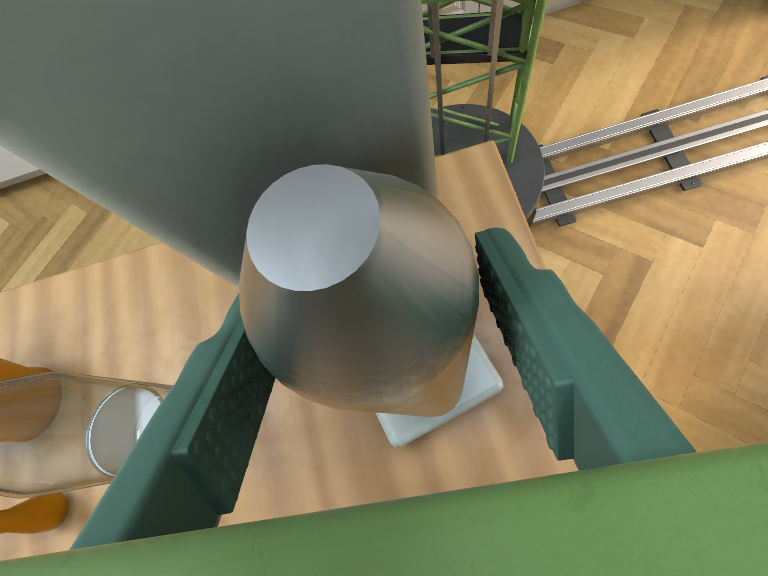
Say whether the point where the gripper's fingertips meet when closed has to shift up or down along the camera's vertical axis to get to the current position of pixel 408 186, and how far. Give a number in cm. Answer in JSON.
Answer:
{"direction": "up", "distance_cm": 1.8}

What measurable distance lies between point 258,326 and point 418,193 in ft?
0.144

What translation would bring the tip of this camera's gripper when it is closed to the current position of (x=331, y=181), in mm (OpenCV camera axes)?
(-7, -14, -74)

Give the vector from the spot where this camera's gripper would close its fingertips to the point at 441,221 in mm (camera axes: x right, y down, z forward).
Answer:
(15, -10, -59)

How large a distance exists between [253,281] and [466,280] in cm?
4.4

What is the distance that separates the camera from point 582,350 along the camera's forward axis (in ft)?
0.247

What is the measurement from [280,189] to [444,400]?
0.132 metres

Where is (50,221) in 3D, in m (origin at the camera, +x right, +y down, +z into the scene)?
(-1.459, -0.291, 1.780)

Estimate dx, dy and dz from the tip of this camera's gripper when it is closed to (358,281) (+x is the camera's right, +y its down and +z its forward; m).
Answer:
(-0.002, 0.004, -0.079)

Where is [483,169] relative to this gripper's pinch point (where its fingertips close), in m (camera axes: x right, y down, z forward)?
(0.116, -0.130, 0.317)

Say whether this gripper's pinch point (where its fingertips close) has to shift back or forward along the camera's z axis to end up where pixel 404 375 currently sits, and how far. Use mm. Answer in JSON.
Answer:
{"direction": "back", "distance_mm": 63}

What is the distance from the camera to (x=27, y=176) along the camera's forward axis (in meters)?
1.862

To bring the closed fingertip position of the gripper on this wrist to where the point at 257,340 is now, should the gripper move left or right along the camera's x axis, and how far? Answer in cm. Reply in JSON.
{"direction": "left", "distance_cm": 2.5}

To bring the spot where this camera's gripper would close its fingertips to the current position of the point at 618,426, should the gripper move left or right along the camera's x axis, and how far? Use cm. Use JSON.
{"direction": "right", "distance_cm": 3.7}

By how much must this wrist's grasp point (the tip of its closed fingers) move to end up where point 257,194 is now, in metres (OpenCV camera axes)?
(-0.033, -0.022, -0.031)

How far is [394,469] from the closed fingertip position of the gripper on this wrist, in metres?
0.295

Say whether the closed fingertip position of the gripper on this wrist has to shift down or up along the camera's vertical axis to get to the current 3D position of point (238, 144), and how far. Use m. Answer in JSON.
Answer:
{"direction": "up", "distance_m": 0.030}

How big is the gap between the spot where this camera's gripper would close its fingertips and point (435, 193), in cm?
4.7

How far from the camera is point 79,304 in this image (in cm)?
50.2

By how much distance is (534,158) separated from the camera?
1188 millimetres
